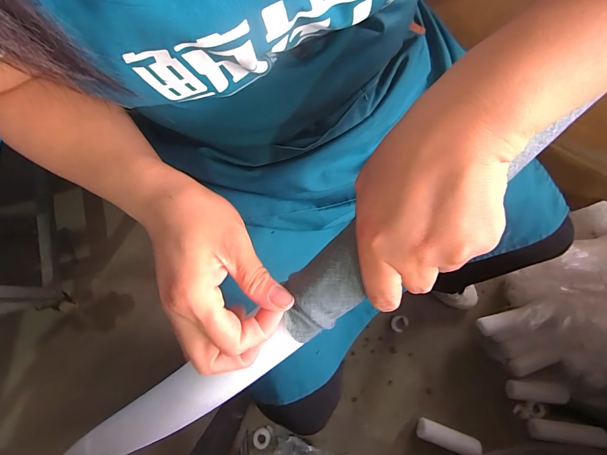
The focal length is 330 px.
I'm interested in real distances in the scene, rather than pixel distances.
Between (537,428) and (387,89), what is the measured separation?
937mm

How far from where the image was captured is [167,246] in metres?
0.197

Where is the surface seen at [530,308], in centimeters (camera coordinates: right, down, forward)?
(52.0, 18.3, 79.8)

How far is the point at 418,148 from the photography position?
0.568ft

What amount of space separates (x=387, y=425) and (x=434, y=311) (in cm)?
31.3

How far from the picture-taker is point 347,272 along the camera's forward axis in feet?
0.696

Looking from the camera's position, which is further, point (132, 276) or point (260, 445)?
point (132, 276)

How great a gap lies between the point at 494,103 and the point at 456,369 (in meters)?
0.890

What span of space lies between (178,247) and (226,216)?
0.118ft

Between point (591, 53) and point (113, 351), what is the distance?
1.031 meters

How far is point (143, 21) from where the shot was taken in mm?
143

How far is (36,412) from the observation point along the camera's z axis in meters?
0.820

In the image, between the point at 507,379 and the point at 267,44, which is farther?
the point at 507,379

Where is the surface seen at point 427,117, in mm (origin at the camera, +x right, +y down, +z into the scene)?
(63, -57, 171)

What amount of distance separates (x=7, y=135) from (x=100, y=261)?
2.581ft

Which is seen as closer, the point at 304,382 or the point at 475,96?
the point at 475,96

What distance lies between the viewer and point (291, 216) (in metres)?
0.351

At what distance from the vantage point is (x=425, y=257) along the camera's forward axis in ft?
0.595

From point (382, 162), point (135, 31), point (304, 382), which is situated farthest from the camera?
point (304, 382)

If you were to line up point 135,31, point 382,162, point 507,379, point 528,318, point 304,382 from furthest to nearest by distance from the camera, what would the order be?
point 507,379 → point 528,318 → point 304,382 → point 382,162 → point 135,31

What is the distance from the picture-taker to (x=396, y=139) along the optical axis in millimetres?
188

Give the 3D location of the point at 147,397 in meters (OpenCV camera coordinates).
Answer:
(-0.157, 0.169, 0.334)

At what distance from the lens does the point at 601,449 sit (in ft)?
2.652
